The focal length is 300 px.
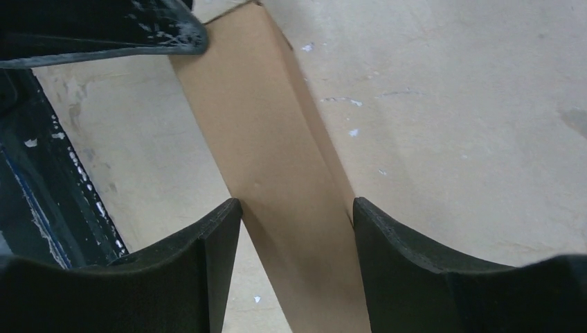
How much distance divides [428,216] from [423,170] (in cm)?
3.6

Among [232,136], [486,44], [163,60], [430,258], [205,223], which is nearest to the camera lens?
[430,258]

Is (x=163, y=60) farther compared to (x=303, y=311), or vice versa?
(x=163, y=60)

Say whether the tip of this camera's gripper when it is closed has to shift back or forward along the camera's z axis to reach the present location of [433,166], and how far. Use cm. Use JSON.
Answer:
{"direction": "forward", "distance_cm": 7.1}

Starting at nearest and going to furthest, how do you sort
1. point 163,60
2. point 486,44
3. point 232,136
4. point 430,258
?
1. point 430,258
2. point 232,136
3. point 486,44
4. point 163,60

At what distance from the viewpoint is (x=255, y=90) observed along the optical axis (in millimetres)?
140

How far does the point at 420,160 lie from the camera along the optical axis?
0.222 meters

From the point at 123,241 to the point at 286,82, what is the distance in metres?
0.233

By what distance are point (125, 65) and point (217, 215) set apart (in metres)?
0.204

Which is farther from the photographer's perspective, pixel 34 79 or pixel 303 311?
pixel 34 79

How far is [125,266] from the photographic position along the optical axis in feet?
0.214

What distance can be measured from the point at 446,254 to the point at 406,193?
0.154 metres

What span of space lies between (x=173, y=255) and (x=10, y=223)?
0.320 metres

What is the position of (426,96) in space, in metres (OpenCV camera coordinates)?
(0.091, -0.053, 0.214)

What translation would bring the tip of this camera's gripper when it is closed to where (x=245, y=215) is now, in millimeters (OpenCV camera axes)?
(-25, 7, 0)

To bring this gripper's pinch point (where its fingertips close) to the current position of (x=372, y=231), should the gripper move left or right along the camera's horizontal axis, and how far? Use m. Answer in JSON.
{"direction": "right", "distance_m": 0.028}

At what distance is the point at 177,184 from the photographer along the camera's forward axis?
0.257 m

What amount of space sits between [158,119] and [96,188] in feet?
0.298

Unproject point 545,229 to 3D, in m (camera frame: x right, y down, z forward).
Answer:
(0.178, 0.042, 0.215)

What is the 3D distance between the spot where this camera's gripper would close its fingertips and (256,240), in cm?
2.8

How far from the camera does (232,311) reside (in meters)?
0.268

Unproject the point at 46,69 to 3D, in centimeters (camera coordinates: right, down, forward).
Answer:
(-22.1, -8.9, 25.9)

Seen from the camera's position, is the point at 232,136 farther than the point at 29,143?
No

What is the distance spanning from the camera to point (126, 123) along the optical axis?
256 mm

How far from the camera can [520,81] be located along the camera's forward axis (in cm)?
20.3

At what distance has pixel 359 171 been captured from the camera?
230 millimetres

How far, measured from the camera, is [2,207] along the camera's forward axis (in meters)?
0.281
